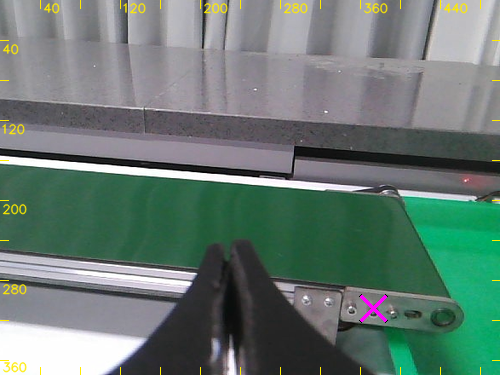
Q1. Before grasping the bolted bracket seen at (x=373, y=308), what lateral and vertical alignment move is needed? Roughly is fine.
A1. Slide 102 mm right and 133 mm down.

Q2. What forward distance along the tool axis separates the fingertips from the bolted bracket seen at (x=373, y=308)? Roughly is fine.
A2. Looks like 147 mm.

